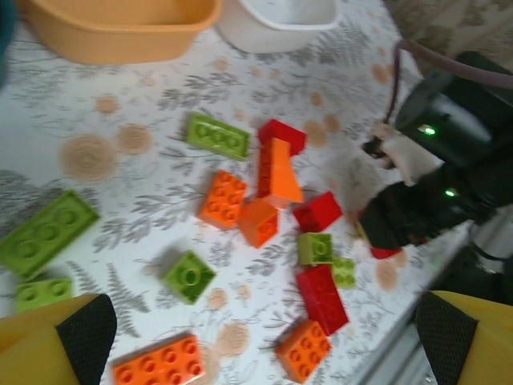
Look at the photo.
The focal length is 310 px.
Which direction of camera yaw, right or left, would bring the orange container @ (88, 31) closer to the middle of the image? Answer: Left
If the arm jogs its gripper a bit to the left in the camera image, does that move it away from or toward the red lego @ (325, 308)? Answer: Away from
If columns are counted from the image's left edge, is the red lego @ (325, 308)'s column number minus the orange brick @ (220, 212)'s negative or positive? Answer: Positive
